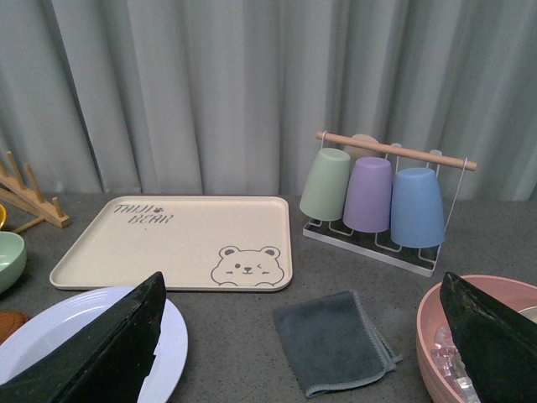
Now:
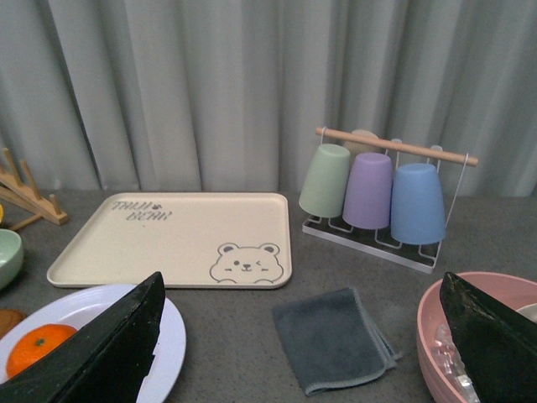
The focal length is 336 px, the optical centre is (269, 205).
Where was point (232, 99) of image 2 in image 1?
[234, 103]
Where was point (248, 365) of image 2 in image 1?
[249, 367]
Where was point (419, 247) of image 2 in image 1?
[418, 250]
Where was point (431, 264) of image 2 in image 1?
[431, 267]
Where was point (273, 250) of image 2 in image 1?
[273, 253]
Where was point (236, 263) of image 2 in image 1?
[237, 266]
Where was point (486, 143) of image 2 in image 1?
[485, 147]
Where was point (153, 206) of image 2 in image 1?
[155, 210]
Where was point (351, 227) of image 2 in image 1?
[352, 231]
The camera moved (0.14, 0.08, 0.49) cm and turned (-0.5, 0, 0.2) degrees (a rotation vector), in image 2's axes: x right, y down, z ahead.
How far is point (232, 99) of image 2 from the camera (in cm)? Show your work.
Match in image 1: (234, 103)
Lens distortion: small
Corrected for the turn = (234, 103) rotated by (0.5, 0, -0.2) degrees = (234, 100)
Parallax in x = 234 − 232 = 2 px, too small to triangulate
Depth by eye ≈ 64.5 cm
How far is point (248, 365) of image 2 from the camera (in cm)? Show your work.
Match in image 1: (249, 367)
Lens distortion: small
Corrected for the turn = (249, 367) rotated by (0.5, 0, -0.2) degrees = (250, 363)
Parallax in x = 250 − 248 = 2 px, too small to triangulate
Depth by eye ≈ 39.3 cm
